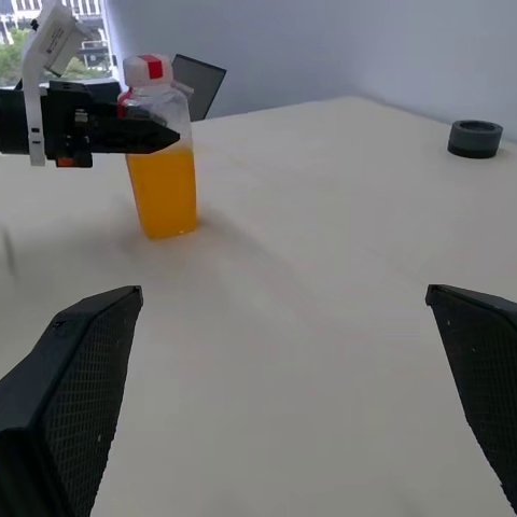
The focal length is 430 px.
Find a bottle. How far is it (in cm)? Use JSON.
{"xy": [163, 175], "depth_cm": 38.2}
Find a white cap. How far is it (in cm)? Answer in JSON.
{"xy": [151, 69], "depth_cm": 34.4}
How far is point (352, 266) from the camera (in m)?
0.363
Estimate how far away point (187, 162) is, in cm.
39.2
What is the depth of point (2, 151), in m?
0.339
